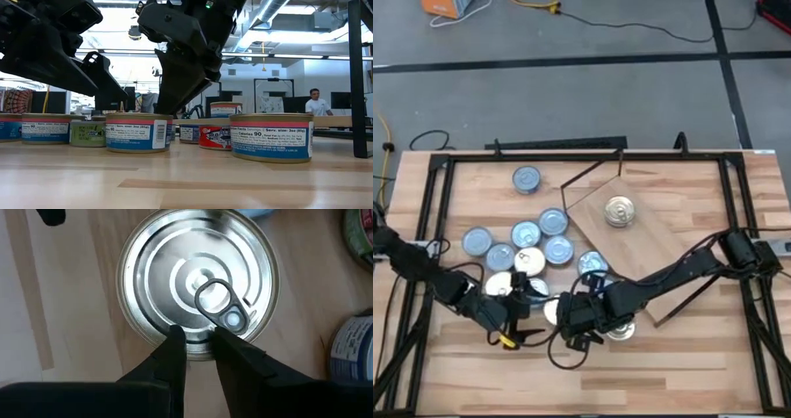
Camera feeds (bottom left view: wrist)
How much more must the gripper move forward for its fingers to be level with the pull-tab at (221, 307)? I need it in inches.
0.4 in.
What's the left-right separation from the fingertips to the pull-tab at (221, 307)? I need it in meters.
Right 0.011 m.
